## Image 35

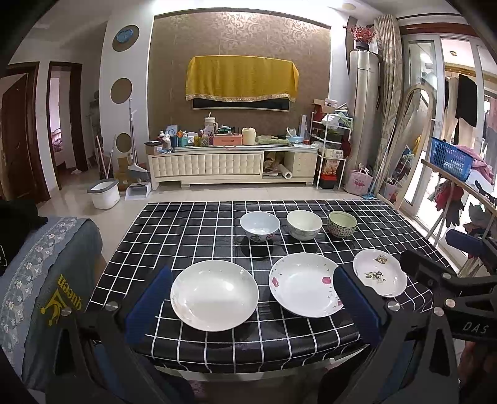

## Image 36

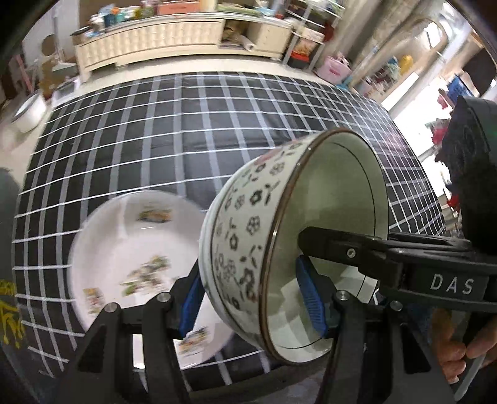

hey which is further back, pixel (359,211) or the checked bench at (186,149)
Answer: The checked bench at (186,149)
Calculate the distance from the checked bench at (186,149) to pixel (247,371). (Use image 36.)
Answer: Approx. 12 inches
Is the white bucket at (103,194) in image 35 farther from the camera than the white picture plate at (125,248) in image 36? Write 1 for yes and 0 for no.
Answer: 1
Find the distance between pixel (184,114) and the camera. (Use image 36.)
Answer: Approx. 11 inches
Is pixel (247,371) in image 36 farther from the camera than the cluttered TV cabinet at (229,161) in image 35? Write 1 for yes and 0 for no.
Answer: 0
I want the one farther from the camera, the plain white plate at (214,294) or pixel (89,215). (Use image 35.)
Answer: Pixel (89,215)
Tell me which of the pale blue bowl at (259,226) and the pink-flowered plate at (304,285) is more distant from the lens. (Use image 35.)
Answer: The pale blue bowl
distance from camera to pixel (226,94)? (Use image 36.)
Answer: Approx. 13 inches
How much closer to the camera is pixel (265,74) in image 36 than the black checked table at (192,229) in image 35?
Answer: 7 inches
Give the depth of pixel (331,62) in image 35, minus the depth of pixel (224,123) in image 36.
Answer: 52 inches
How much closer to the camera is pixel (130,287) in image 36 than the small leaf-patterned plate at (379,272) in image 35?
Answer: 11 inches
